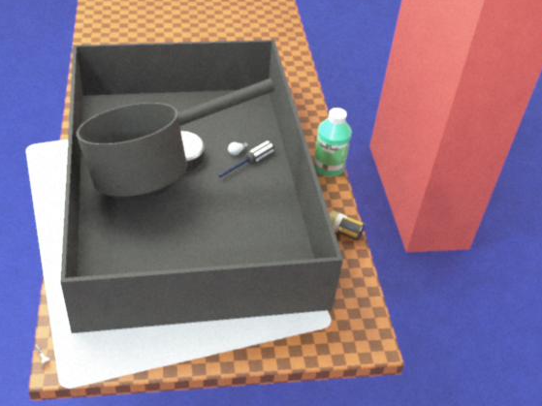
The distance separating the pot at <149, 152> and the screwdriver at <253, 156> is roughly 0.26 m.
The camera is separated from the battery at <346, 226> by 1.22 m.
The real-world distance between the bottle at <333, 144> and the spot at pixel <335, 265> is approximately 0.32 m.
Measured from the camera, the screwdriver at <253, 156> sits behind the pot at <149, 152> by 0.20 m.
Between the spot at pixel <323, 148> and the spot at pixel <110, 167>, the lens is nearest to the spot at pixel <110, 167>.
The camera is separated from the bottle at <333, 144> by 1.30 m.
